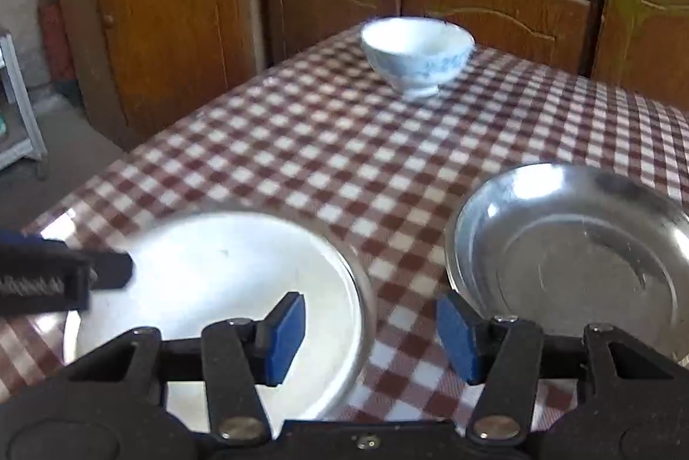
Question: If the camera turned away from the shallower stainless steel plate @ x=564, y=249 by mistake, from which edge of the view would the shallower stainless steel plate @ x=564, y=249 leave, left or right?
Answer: right

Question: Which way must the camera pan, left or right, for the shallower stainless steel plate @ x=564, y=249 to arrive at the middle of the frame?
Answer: right

